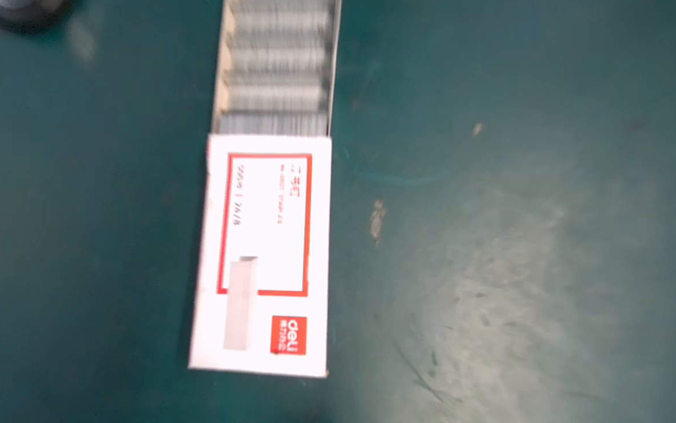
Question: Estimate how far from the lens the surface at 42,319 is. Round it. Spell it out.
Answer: Twelve centimetres.

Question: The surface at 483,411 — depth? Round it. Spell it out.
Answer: Twelve centimetres.

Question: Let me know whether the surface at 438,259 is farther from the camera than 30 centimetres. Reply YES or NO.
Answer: NO.

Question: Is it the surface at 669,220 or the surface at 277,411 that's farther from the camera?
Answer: The surface at 669,220.

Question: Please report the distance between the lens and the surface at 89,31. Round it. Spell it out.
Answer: Fourteen centimetres.

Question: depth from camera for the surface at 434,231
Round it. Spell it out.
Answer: Thirteen centimetres.

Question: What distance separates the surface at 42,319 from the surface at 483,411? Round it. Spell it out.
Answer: Fifteen centimetres.

